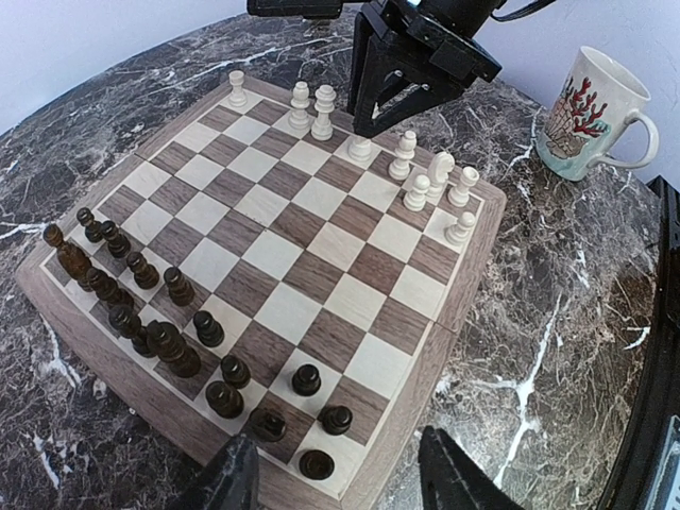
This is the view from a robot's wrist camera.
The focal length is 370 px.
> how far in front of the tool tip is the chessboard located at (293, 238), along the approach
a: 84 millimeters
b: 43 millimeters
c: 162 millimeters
c
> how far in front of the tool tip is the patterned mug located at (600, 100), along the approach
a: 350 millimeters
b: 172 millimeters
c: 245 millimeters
c
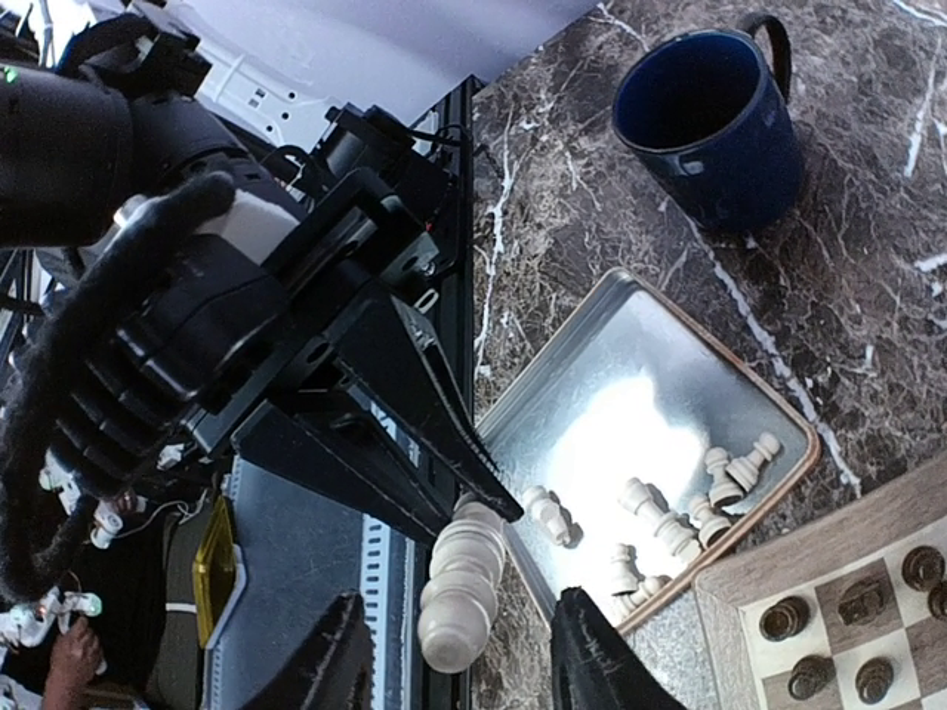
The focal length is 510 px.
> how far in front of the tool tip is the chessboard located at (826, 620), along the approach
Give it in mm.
22 millimeters
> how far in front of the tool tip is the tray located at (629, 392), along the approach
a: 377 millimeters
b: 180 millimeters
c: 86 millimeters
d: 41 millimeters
b
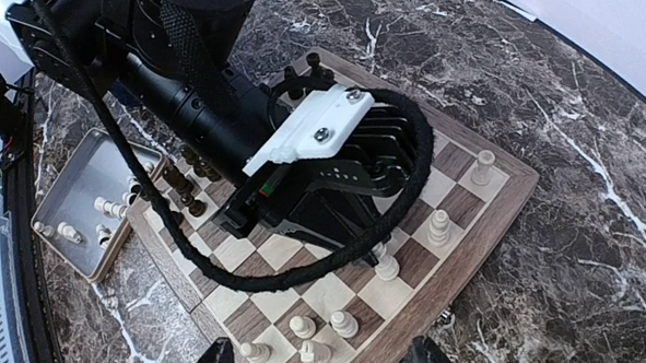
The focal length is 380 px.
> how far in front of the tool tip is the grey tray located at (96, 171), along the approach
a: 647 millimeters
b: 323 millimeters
b
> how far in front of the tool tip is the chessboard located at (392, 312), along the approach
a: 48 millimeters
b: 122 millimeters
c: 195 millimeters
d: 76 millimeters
b
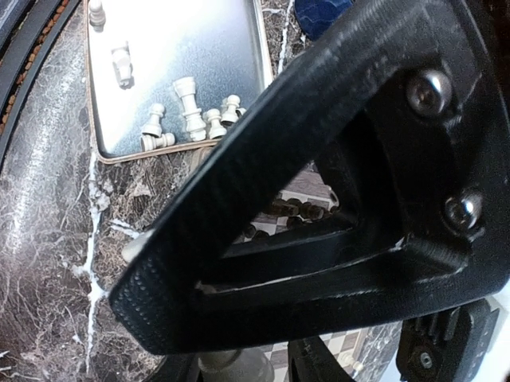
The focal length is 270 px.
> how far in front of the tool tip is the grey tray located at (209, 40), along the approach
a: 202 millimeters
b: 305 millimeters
a
